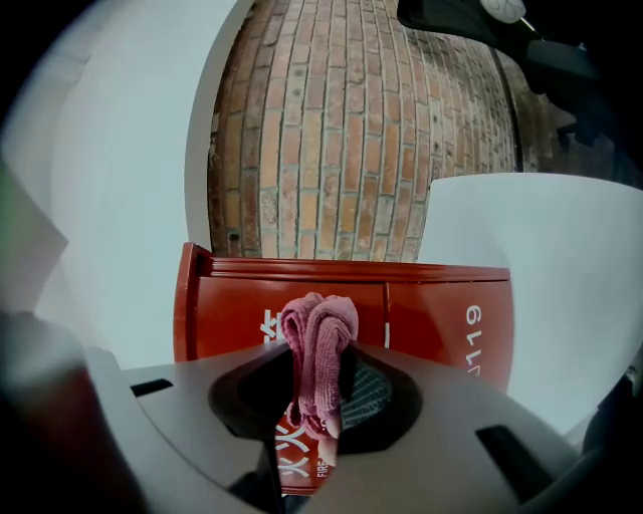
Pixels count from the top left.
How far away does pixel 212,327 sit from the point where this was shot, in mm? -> 119 millimetres.
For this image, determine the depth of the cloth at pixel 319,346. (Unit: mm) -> 77 millimetres.
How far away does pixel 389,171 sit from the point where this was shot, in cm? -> 39.6 centimetres.
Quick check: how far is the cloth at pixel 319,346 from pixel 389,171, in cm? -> 50.2 centimetres.
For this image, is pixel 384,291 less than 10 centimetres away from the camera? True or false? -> False.
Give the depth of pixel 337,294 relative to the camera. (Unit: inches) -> 5.5 inches.
